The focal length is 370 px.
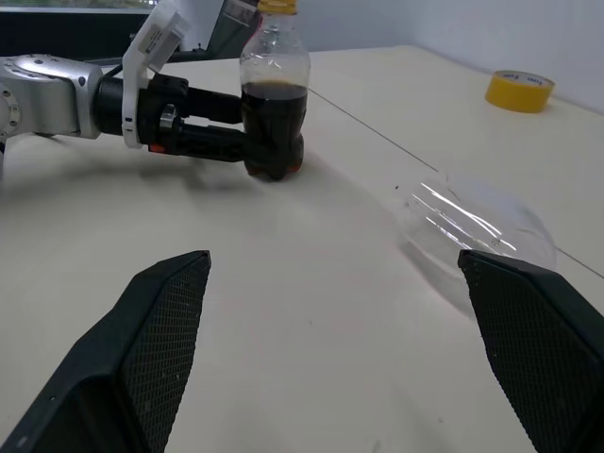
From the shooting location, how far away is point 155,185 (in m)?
0.329

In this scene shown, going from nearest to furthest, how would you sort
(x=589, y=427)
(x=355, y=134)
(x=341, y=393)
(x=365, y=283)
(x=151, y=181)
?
(x=589, y=427)
(x=341, y=393)
(x=365, y=283)
(x=151, y=181)
(x=355, y=134)

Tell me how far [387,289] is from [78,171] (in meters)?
0.291

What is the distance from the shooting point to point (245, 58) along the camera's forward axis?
0.959ft

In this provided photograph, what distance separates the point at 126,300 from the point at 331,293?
187 millimetres

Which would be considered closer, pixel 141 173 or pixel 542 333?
pixel 542 333

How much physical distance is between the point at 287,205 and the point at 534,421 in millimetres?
261

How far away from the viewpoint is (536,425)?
0.234ft

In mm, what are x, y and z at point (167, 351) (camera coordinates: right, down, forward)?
(-25, 24, 72)

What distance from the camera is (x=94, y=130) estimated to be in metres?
0.307

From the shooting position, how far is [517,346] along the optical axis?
0.077m

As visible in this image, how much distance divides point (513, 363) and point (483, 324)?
1.4cm

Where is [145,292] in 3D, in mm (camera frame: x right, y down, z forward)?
(-29, 12, 72)

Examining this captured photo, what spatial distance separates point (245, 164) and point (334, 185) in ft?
0.278

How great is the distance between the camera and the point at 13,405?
0.176 meters

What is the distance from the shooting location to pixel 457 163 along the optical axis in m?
0.409

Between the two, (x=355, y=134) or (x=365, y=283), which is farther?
(x=355, y=134)

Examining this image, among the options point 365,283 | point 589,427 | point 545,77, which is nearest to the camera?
point 589,427

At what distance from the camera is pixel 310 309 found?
0.770 feet

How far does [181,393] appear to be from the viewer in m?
0.080

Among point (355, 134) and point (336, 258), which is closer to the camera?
point (336, 258)

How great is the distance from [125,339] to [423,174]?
0.366 m

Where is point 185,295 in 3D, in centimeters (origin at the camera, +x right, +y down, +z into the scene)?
(-2.5, 1.5, 8.4)
